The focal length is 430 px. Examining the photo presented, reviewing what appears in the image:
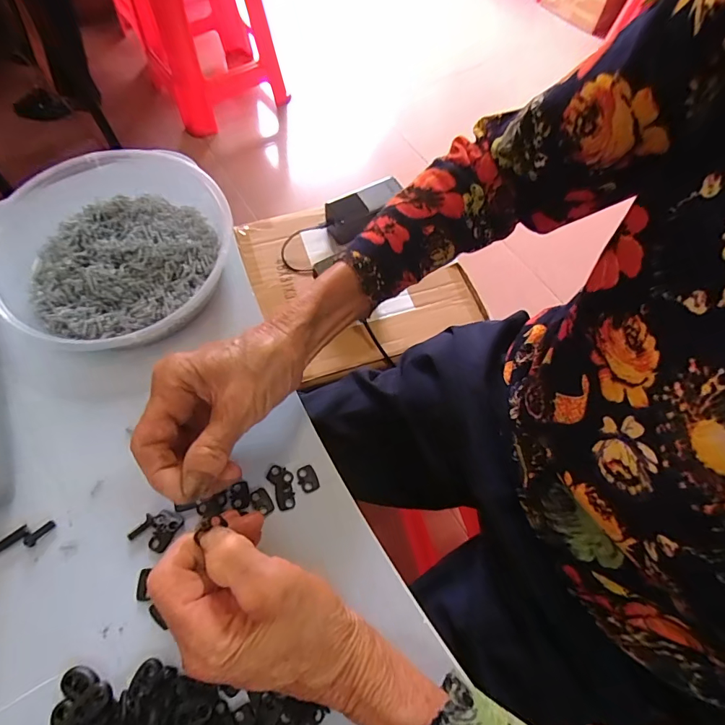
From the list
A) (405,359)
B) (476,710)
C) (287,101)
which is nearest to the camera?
(476,710)

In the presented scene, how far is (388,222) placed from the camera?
0.317m

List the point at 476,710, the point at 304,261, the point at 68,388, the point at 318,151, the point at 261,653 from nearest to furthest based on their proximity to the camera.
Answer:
the point at 261,653 → the point at 476,710 → the point at 68,388 → the point at 304,261 → the point at 318,151

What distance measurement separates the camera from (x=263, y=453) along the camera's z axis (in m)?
0.311

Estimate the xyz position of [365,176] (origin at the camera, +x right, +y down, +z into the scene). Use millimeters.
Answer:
(17, -946, 2172)

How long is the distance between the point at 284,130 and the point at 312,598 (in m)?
1.717

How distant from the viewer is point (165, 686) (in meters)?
0.242

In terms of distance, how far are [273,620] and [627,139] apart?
33.1 centimetres

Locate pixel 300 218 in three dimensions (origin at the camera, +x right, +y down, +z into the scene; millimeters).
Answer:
(-104, -244, 722)

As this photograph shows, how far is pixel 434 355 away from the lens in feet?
1.641

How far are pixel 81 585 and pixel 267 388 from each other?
17.8cm

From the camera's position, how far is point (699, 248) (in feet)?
0.710

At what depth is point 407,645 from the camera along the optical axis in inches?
9.97

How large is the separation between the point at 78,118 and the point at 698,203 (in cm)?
169.4

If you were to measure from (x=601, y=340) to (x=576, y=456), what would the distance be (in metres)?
0.088

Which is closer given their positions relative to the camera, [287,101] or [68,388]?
[68,388]

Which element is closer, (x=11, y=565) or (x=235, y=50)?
(x=11, y=565)

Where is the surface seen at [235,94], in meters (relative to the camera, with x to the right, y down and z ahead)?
(-0.439, -0.924, 1.471)

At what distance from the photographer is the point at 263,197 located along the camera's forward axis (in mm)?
1676

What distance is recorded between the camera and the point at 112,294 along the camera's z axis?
0.339m

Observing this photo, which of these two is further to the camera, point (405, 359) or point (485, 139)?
point (405, 359)

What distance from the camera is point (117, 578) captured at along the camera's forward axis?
274 millimetres

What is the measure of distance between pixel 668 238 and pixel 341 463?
1.299 ft
